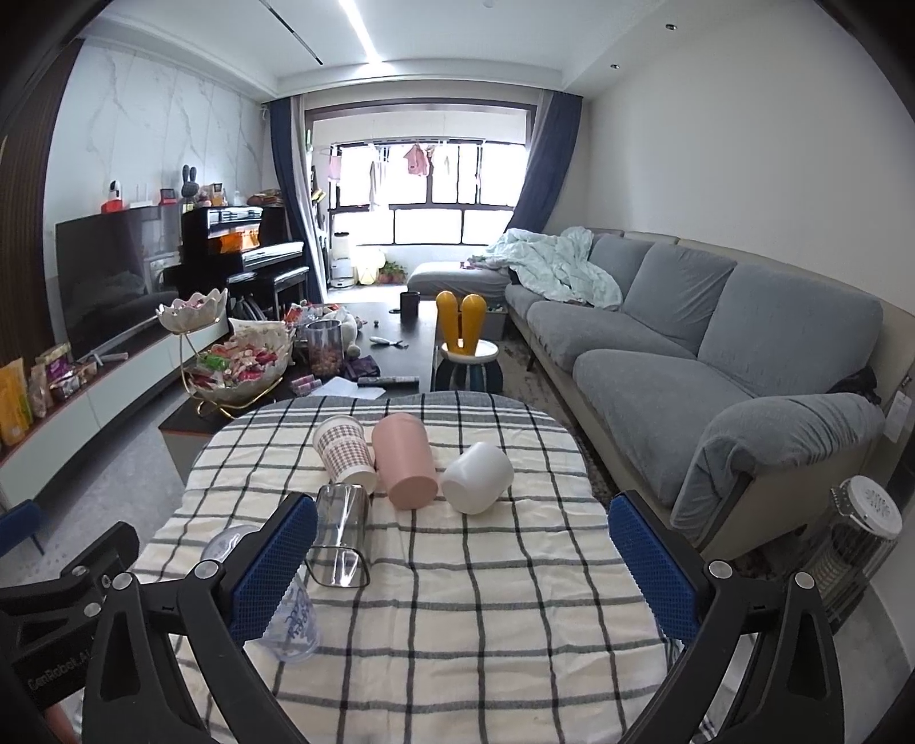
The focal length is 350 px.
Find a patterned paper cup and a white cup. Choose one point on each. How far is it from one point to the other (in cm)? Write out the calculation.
Patterned paper cup: at (345, 452), depth ≈ 39.7 cm
White cup: at (478, 478), depth ≈ 37.1 cm
Difference across the image ≈ 15.6 cm
Depth difference = 39.7 - 37.1 = 2.6 cm
Total distance = √(difference across the image² + depth difference²) = √(15.6² + 2.6²) = 15.8 cm
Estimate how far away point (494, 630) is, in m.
0.26
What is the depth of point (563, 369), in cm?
129.4
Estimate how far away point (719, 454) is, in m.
0.46
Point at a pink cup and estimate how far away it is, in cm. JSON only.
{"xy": [405, 461], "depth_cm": 38.9}
